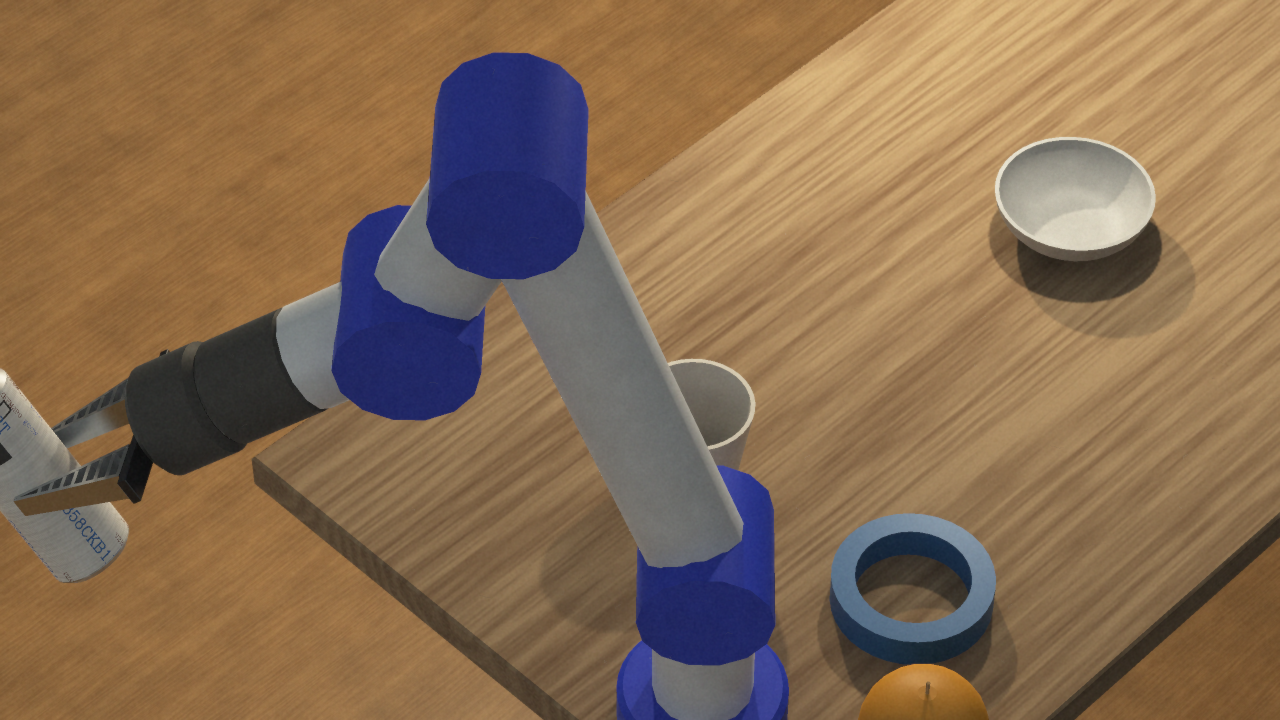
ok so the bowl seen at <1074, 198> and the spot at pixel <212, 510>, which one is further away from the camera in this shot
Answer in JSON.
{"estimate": "spot at pixel <212, 510>"}
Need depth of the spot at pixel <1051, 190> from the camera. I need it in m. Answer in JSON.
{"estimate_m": 2.57}
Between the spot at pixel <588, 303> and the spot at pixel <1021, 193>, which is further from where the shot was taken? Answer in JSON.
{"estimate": "spot at pixel <1021, 193>"}
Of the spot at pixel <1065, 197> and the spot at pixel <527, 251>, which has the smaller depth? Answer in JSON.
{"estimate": "spot at pixel <527, 251>"}
